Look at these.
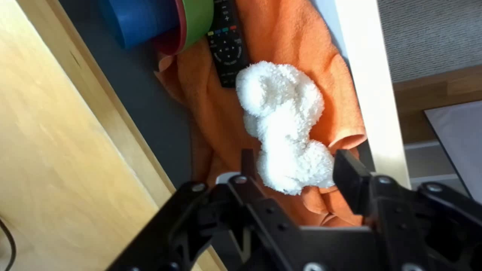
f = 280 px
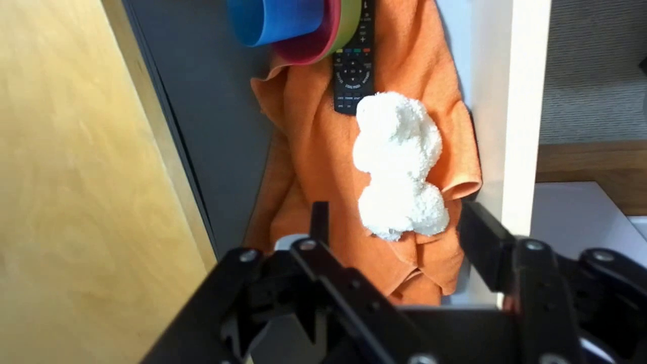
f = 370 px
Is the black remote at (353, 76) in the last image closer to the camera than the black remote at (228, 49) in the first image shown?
No.
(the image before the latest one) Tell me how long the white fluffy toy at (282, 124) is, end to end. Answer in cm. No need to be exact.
Around 15 centimeters.
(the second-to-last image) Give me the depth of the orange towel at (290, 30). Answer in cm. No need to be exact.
Around 34 centimeters.
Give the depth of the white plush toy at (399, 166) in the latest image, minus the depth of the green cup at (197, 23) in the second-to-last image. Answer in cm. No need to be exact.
8 centimeters.
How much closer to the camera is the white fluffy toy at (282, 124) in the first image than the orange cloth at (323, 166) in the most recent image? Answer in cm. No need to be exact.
14 centimeters.
